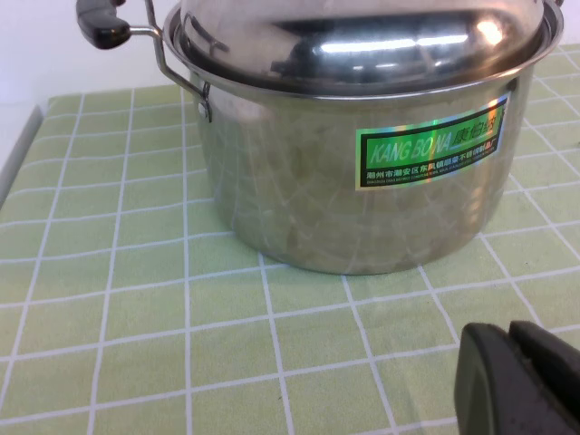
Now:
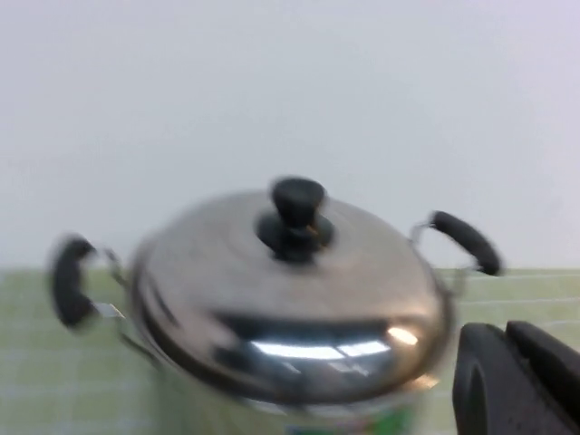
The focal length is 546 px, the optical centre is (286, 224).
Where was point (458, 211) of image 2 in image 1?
out of view
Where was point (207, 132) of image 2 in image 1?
out of view
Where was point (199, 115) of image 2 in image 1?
out of view
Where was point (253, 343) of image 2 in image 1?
[313, 43]
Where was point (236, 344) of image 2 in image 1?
[293, 48]
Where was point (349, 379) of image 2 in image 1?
[432, 70]
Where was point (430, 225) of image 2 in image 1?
out of view
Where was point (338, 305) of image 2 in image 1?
[413, 1]
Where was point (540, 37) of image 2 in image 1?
out of view
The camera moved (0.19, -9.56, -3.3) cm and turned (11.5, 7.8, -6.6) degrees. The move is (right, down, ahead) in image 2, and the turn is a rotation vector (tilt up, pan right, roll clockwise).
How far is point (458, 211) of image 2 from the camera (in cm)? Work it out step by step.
Match in image 1: out of view, so can't triangulate
Estimated depth ≈ 62.3 cm
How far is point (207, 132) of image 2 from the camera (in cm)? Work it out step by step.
Match in image 1: out of view, so can't triangulate
Estimated depth ≈ 54.1 cm
